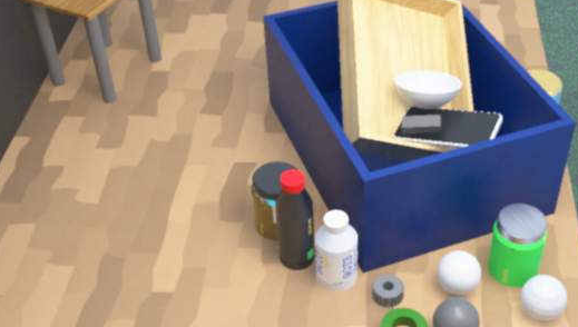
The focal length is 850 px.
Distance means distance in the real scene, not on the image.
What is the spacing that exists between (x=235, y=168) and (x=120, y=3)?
547 mm

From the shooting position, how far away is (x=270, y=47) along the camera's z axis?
4.313 ft

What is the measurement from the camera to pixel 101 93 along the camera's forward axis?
4.696 feet

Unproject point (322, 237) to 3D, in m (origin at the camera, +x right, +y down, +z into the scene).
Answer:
(0.042, 0.094, 1.069)

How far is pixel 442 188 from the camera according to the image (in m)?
1.079

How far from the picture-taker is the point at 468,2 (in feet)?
5.346

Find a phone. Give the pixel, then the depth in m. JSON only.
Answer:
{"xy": [453, 127], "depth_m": 1.151}

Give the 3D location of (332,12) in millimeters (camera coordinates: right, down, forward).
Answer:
(68, -237, 1329)

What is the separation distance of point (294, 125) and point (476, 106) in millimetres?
292

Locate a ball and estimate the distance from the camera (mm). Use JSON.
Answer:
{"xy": [544, 297], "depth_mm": 1025}

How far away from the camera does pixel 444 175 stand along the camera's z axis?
106.4cm

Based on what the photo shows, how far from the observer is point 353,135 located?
1129 millimetres

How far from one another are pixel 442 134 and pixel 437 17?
0.250 metres

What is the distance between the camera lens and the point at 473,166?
107.2 cm

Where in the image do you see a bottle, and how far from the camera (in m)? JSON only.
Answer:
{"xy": [295, 223], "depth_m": 1.083}

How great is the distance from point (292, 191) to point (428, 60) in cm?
35.1

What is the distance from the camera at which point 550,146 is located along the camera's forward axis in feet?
3.604

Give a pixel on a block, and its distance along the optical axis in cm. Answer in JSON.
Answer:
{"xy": [421, 124], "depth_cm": 115.0}
